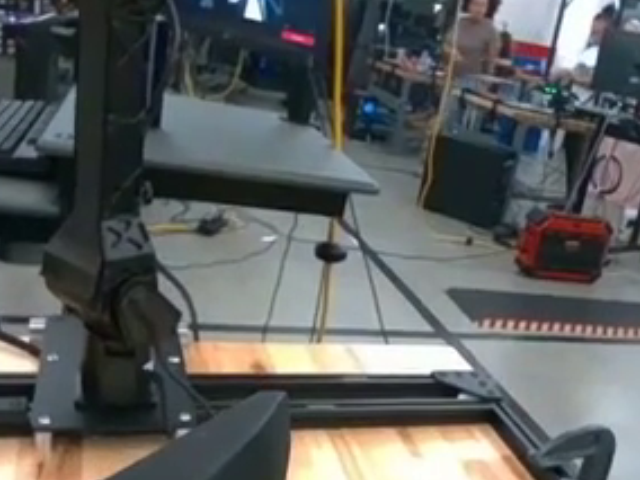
Prompt: So how far away from us is the spot at pixel (582, 264) in this picture? Round it. Don't use digits.
Response: four hundred nineteen centimetres

Prompt: Verify: the spot at pixel (258, 165) has smaller depth from the camera than the spot at pixel (348, 436).
Response: no

Prompt: The spot at pixel (517, 370) and the spot at pixel (544, 298): which of them is farther from the lens?
Response: the spot at pixel (544, 298)

Prompt: Please determine how far apart the spot at pixel (582, 264) and the spot at pixel (607, 100) are. Round it. Don't use digits.
Response: one hundred twenty-one centimetres

Prompt: What is the depth value of the spot at pixel (125, 381)? Round it. Don't use digits.
Response: sixty-five centimetres

Prompt: How far away from the viewer does the spot at pixel (607, 100) sit? Round it. Don't use digits.
Response: four hundred sixty-five centimetres

Prompt: How far would I have to move to get from the spot at pixel (544, 298) to the spot at pixel (517, 370) in a straight line? Round it. Don't use digits.
Response: one hundred four centimetres

Prompt: What's the spatial distance between the spot at pixel (125, 381) and the spot at pixel (348, 436)? Round it. Don't use digits.
Response: twenty-one centimetres

